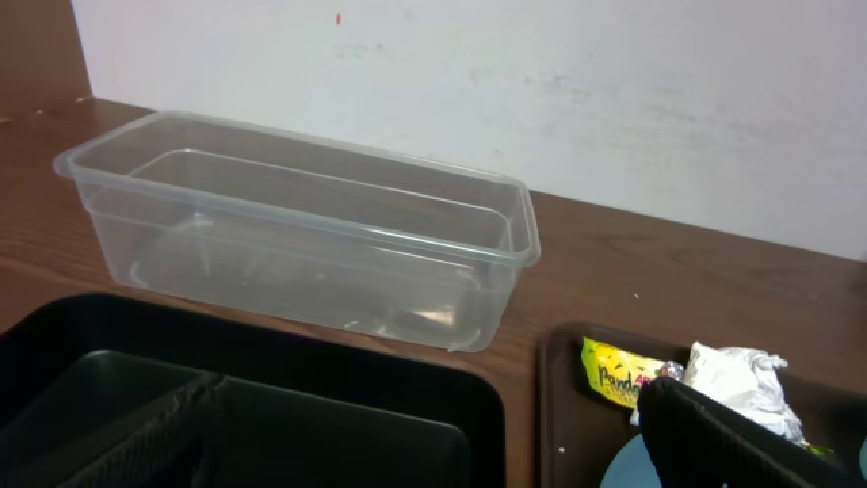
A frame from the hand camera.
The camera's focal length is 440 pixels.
Q1. With depth held fixed, what translation aligns the gripper with the black tray seen at (x=356, y=418)? In inches, please.
A1. 1.9 in left, 5.5 in down.

Q2. How far away along the pointing direction is the black tray seen at (x=356, y=418) from the gripper fingertips? In inches, please.
A2. 4.8 in.

